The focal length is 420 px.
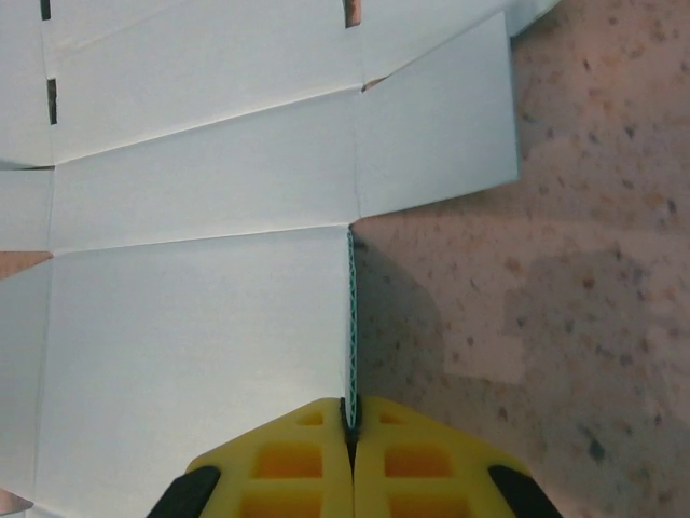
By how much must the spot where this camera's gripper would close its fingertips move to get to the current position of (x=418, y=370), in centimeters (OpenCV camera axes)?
(1.7, -0.8, 1.3)

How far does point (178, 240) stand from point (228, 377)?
50 mm

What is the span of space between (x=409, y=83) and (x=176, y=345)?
109mm

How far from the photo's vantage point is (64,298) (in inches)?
6.69

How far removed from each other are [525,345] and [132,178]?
0.147 metres

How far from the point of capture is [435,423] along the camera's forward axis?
0.076m

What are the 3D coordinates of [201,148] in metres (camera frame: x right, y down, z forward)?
(-0.050, -0.039, 0.144)

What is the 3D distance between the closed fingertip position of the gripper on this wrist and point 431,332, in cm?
2.9

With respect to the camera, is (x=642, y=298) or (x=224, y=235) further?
(x=224, y=235)

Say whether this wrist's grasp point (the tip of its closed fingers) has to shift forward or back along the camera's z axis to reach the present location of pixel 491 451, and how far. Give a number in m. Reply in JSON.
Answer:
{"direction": "back", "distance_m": 0.027}

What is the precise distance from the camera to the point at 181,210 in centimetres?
14.6

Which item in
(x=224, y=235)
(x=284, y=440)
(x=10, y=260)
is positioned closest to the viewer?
(x=284, y=440)

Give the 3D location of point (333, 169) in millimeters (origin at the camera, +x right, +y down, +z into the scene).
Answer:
(-4, -27, 120)

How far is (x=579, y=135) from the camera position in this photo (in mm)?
94

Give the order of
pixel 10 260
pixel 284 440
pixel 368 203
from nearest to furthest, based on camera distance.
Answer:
pixel 284 440
pixel 368 203
pixel 10 260

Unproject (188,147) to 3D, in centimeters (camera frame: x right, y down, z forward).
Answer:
(-5.6, -4.1, 14.7)

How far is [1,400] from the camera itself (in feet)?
0.605

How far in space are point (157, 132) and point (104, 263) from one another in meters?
0.055

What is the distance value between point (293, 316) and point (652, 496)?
91 mm

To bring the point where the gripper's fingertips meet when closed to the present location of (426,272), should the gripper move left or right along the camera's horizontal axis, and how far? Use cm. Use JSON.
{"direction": "right", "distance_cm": 1.9}

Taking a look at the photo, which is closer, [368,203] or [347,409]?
[347,409]

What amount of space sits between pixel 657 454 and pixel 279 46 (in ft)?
0.470

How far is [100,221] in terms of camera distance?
165 mm

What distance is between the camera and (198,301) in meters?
0.138

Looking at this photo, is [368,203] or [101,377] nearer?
[368,203]

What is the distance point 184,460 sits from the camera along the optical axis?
13.5 cm

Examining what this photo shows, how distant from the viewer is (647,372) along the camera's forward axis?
8.5cm
